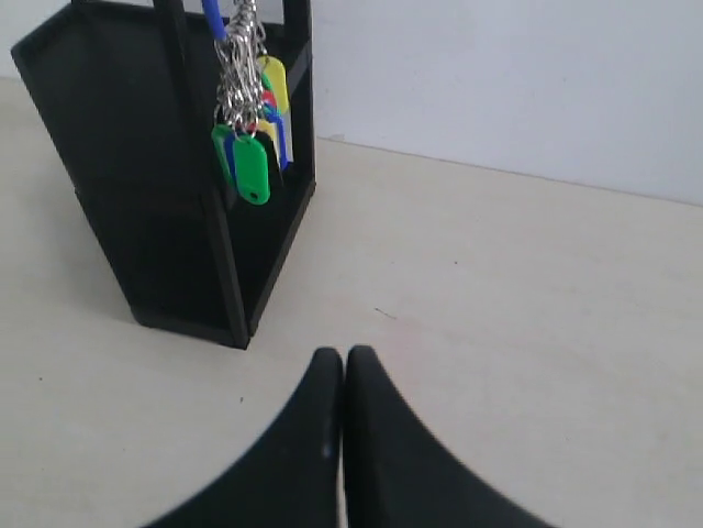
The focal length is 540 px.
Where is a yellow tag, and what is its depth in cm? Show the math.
Position in the image: (275, 68)
Edge pixels: (268, 56), (288, 106)
Apparent size = √((288 - 268)² + (106 - 56)²) = 54 px
Actual size ≈ 3.6 cm
Distance = focal length · actual size / apparent size = 540 · 3.6 / 54 = 36.0 cm
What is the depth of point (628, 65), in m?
0.526
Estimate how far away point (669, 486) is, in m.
0.408
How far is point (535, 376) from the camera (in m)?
0.469
